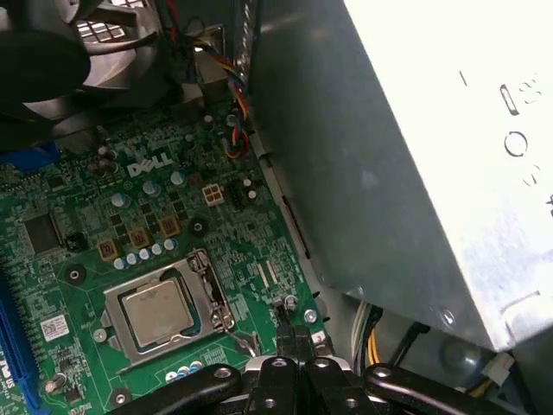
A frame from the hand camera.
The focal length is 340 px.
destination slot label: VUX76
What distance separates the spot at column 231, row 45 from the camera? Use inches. 7.5 in
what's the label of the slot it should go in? VUX76
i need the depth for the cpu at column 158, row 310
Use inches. 7.6 in
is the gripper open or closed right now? it looks closed
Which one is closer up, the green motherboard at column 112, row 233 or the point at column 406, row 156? The point at column 406, row 156
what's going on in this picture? a black gripper is reaching into an open computer case with a green circuit board, a processor in its socket, some wires and a big metal panel.
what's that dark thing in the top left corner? it looks like a black cooling fan.
